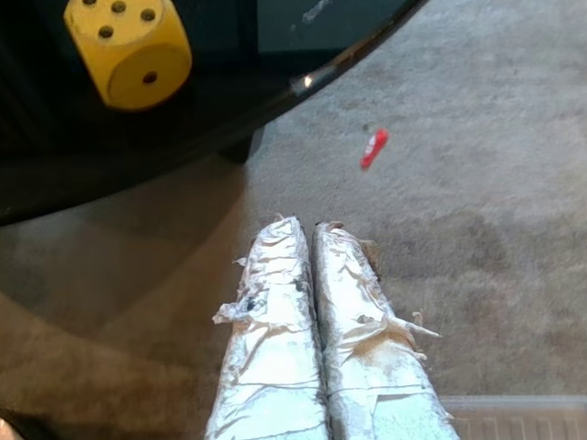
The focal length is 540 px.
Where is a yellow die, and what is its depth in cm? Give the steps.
Pixel: (128, 39)
Opposite edges: (83, 62), (179, 15)
Apparent span = √((179 − 83)² + (62 − 15)²) = 107 px
Physical span ≈ 5.2 cm
Distance = focal length × physical span ÷ apparent span = 540 × 5.2 ÷ 107 = 26.2 cm
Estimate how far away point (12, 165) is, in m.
0.292
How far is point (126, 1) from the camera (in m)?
0.262
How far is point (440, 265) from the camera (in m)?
0.729
